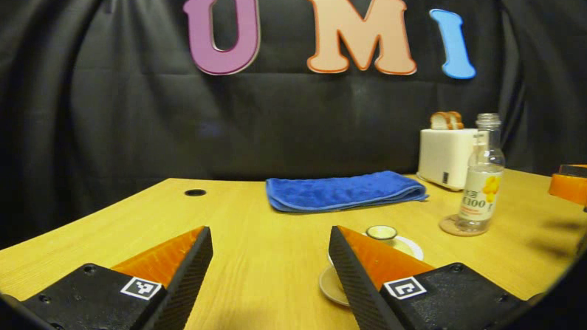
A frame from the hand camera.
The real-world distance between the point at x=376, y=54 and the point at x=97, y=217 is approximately 31.7 inches.
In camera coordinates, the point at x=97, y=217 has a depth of 11.9 inches.
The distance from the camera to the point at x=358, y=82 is 23.7 inches.
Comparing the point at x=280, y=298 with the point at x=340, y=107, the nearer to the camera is the point at x=280, y=298.
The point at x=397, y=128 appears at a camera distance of 24.9 inches.
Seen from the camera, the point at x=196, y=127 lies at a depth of 24.4 inches.
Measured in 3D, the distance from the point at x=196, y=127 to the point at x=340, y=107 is 16.1 inches.
